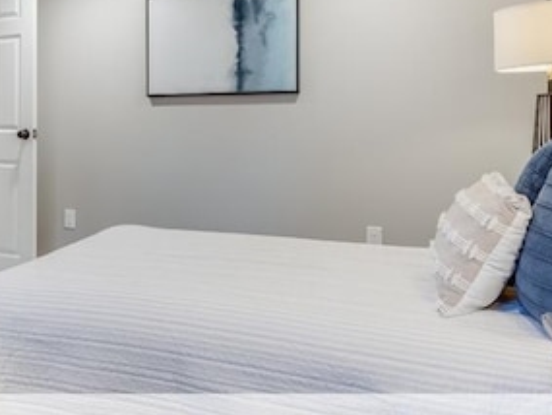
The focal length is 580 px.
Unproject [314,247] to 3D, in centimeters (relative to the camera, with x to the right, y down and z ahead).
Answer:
(12, 13, 222)

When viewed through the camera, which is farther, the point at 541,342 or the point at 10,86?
the point at 10,86

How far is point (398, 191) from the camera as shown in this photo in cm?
349

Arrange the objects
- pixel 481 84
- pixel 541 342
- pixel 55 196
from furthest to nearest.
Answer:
pixel 55 196, pixel 481 84, pixel 541 342

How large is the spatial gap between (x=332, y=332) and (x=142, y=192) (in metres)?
2.67

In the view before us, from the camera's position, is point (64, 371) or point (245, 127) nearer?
point (64, 371)

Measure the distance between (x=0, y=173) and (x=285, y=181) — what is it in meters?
1.95

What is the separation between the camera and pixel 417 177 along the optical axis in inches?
137

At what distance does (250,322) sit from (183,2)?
2730mm

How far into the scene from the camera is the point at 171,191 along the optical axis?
12.4 feet

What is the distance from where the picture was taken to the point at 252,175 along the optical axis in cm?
366

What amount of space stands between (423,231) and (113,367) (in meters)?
2.40

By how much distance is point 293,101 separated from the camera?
3.55 metres

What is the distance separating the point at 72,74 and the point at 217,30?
3.69 ft

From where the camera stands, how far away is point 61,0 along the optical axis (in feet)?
12.4

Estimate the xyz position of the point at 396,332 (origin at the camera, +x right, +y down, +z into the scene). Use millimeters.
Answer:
(244, 264, 1406)

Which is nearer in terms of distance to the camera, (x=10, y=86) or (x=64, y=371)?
(x=64, y=371)

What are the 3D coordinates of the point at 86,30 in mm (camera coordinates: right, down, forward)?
(-1320, -1241, 3768)

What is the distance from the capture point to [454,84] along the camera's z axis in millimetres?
3365

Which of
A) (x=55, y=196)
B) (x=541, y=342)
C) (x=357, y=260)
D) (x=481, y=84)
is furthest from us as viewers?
(x=55, y=196)

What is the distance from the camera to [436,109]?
341cm

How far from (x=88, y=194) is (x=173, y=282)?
2.53m

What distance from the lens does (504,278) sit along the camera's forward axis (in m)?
1.54
